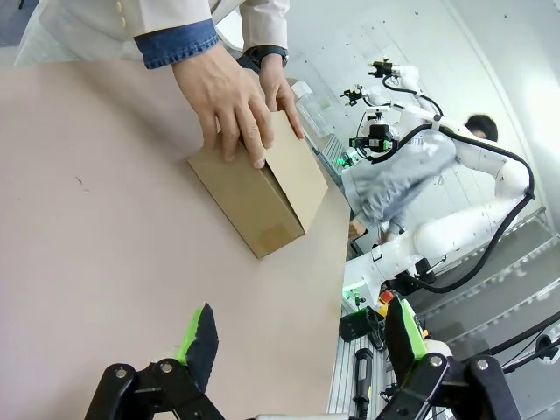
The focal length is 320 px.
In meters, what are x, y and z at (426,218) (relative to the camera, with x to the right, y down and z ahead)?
(1.802, 0.042, 3.634)

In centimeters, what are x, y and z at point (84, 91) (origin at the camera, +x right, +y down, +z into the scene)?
(-24.5, -15.5, 32.4)

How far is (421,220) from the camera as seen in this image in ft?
12.021

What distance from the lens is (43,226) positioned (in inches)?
8.46

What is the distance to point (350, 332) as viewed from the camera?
876mm

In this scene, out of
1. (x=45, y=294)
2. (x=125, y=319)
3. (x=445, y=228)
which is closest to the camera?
(x=45, y=294)

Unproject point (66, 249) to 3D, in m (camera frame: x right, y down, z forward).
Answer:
(-0.181, 0.030, 0.226)

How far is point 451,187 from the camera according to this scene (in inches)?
134.14

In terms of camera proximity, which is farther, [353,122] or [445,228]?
[353,122]

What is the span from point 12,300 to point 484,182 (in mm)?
4098

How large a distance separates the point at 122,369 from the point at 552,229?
14.398 feet

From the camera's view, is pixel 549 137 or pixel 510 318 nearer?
pixel 549 137

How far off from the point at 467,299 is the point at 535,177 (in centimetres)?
171.5

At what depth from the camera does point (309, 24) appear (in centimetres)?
295.9

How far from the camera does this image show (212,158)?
16.68 inches

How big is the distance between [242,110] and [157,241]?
182 mm

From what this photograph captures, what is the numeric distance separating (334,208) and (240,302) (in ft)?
1.969

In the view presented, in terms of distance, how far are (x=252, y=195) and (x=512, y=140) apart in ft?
12.427

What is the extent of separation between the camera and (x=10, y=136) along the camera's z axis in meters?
0.213

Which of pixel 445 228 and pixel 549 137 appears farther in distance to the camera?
pixel 549 137

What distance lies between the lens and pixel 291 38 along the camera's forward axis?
306.5cm

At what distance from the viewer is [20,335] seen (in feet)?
0.516

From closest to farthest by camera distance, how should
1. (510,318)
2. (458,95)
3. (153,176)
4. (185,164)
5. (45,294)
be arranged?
(45,294) < (153,176) < (185,164) < (510,318) < (458,95)
